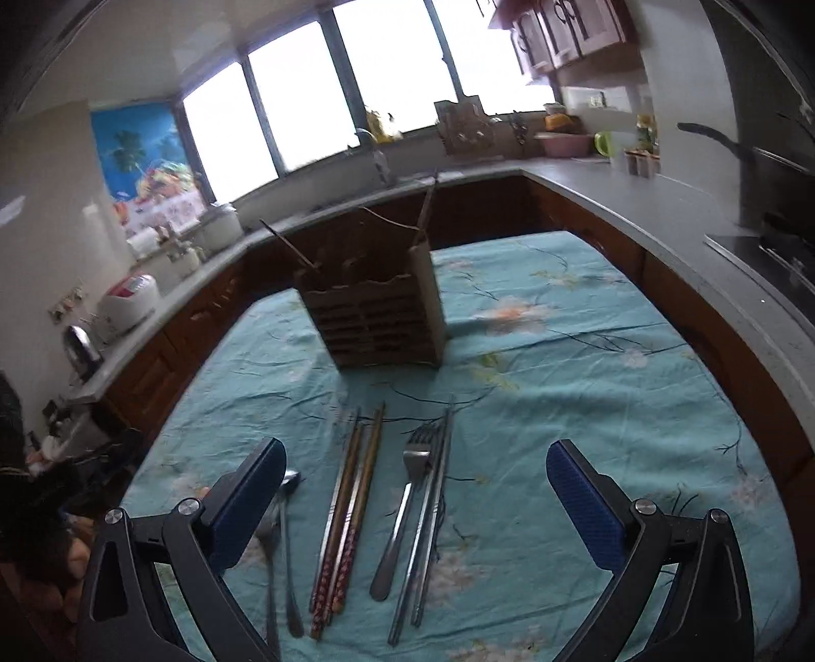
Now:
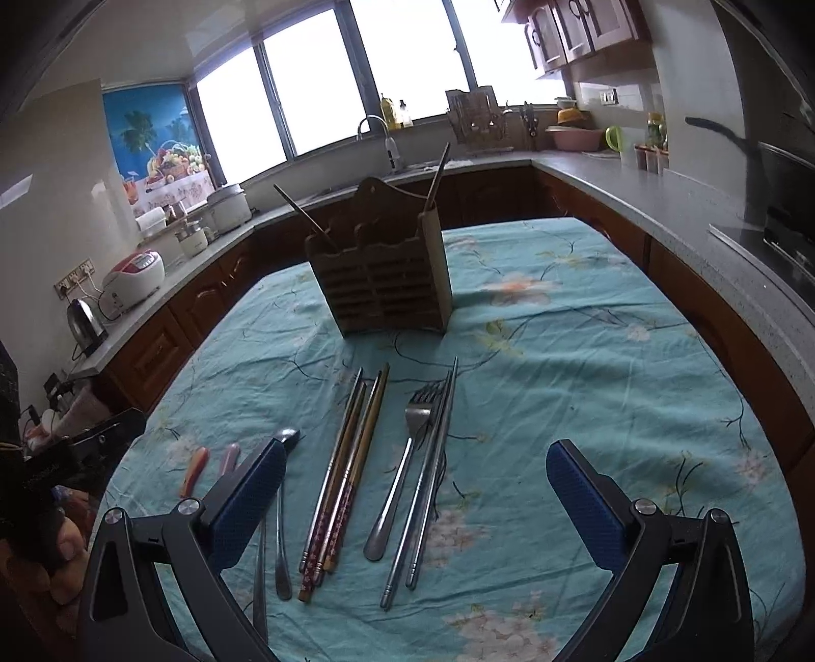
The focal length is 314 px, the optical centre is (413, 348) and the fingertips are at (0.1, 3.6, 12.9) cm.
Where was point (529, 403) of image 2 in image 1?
[526, 441]
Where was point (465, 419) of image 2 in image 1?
[463, 460]
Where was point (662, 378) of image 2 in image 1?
[660, 407]
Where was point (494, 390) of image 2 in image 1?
[491, 429]
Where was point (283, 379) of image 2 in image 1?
[281, 416]
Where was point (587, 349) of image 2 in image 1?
[584, 380]
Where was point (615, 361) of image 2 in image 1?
[613, 392]
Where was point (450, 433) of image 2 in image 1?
[448, 474]
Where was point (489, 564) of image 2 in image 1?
[489, 602]
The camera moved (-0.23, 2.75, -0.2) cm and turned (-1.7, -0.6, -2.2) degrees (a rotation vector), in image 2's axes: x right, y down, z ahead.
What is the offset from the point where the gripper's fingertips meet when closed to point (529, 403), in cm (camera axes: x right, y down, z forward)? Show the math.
Match in image 1: (526, 441)
Lens distortion: too large to triangulate
Depth by eye ≈ 23.8 cm
Right of the camera ≈ 9.3 cm
Down from the camera ≈ 4.4 cm
From the fingertips = (right, down, depth) − fingertips = (9.3, 4.4, 23.8) − (0.1, 3.6, 12.9) = (9.2, 0.8, 10.9) cm
Between the fingers? no
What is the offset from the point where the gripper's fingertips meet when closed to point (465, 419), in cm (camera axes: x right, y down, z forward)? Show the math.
Match in image 1: (463, 460)
Lens distortion: too large to triangulate
Depth by eye ≈ 24.3 cm
Right of the camera = (x − centre x) × depth / focal length = (465 − 413) × 24.3 / 314 = 4.0 cm
Down from the camera = (y − centre y) × depth / focal length = (419 − 348) × 24.3 / 314 = 5.5 cm
From the fingertips = (right, down, depth) − fingertips = (4.0, 5.5, 24.3) − (0.1, 3.6, 12.9) = (3.9, 1.9, 11.4) cm
Between the fingers? no
